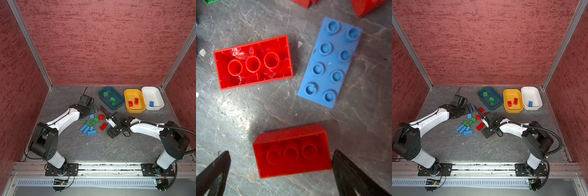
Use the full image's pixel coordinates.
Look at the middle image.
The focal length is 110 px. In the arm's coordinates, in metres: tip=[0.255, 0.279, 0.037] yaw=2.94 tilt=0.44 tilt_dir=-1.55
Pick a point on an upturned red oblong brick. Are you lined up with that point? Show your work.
Upturned red oblong brick: at (292, 151)
Spot straight below the gripper: (278, 154)
Gap right in the picture ≈ 0.012 m
Gap up in the picture ≈ 0.001 m
Picture right, in the arm's axes = (cos(yaw), sin(yaw)) = (cos(2.94), sin(2.94)) = (-0.980, 0.200)
Picture up, in the arm's axes = (-sin(yaw), cos(yaw)) = (-0.200, -0.980)
Move = gap right × picture right + gap up × picture up = 0.012 × (-0.980, 0.200) + 0.001 × (-0.200, -0.980) = (-0.012, 0.001) m
Target = tip + move = (0.255, 0.279) + (-0.012, 0.001) = (0.243, 0.280) m
Distance to move = √((-0.012)² + 0.001²) = 0.012 m
Lined up (within 0.02 m)? 0.012 < 0.02, so yes
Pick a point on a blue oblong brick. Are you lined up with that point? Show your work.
Blue oblong brick: at (330, 62)
Spot straight below the gripper: (278, 154)
Gap right in the picture ≈ 0.042 m
Gap up in the picture ≈ 0.075 m
Picture right, in the arm's axes = (cos(yaw), sin(yaw)) = (cos(2.94), sin(2.94)) = (-0.980, 0.200)
Picture up, in the arm's axes = (-sin(yaw), cos(yaw)) = (-0.200, -0.980)
Move = gap right × picture right + gap up × picture up = 0.042 × (-0.980, 0.200) + 0.075 × (-0.200, -0.980) = (-0.056, -0.065) m
Target = tip + move = (0.255, 0.279) + (-0.056, -0.065) = (0.199, 0.214) m
Distance to move = √((-0.056)² + (-0.065)²) = 0.086 m
Lined up (within 0.02 m)? 0.086 ≥ 0.02, so no
